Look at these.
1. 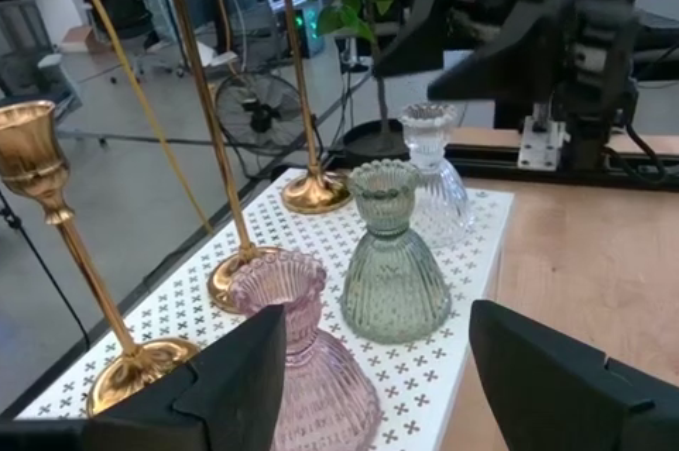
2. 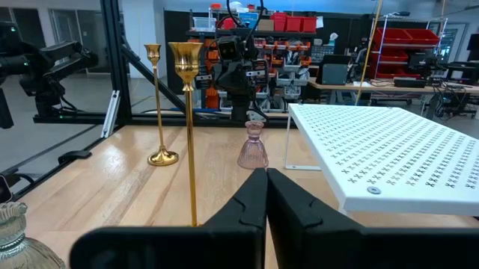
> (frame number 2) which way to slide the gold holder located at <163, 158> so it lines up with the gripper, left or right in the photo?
right
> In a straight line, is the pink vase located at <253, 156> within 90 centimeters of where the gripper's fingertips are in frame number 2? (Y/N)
Y
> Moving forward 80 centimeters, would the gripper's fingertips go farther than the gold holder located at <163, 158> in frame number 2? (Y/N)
Y
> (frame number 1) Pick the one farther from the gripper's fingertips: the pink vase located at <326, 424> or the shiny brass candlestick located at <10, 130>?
shiny brass candlestick
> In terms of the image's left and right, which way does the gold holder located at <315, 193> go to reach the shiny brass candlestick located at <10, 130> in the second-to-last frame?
left
